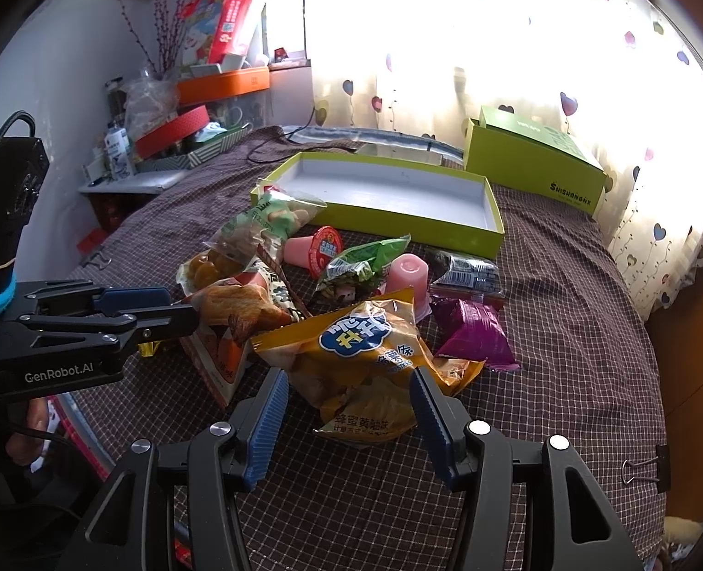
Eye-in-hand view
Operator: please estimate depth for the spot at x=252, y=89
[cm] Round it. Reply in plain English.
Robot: Somewhere near 64 cm.
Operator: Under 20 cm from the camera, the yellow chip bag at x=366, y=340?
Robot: yes
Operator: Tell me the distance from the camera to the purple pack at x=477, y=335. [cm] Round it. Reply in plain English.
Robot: It's roughly 16 cm from the lens.
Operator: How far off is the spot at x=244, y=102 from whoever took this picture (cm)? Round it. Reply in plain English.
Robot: 67 cm from the camera.
